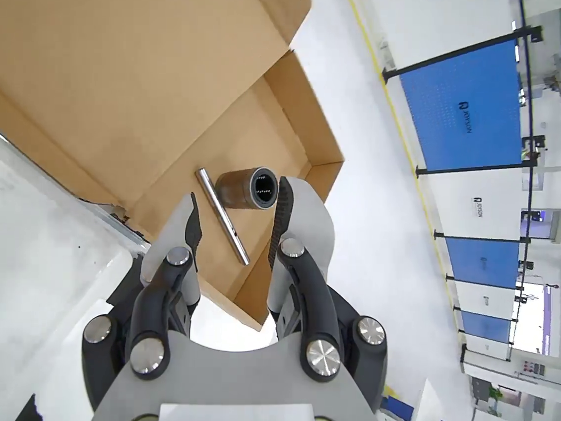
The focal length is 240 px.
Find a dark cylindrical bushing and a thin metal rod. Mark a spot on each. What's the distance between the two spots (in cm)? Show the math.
Dark cylindrical bushing: at (246, 188), depth ≈ 27.8 cm
Thin metal rod: at (222, 217), depth ≈ 31.3 cm
Offset in the image plane ≈ 4.7 cm
Depth offset = 31.3 - 27.8 = 3.5 cm
Straight-line distance = sqrt(offset in the image plane^2 + depth offset^2) = sqrt(4.7^2 + 3.5^2) = 5.9 cm
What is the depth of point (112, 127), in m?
0.19
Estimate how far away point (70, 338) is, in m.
0.22
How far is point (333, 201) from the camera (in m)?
1.66
